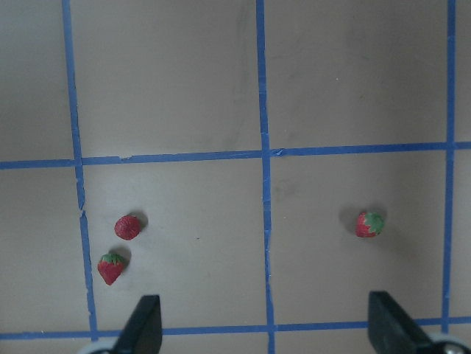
Input: Exercise: find the lateral displacement from the fingertips to the small red strawberry at pixel <370, 223>.
Output: 6.0 inches to the right
Input: Along the tool's pointing axis, how far past the tip is the small red strawberry at pixel <370, 223>?
Output: 10.4 inches
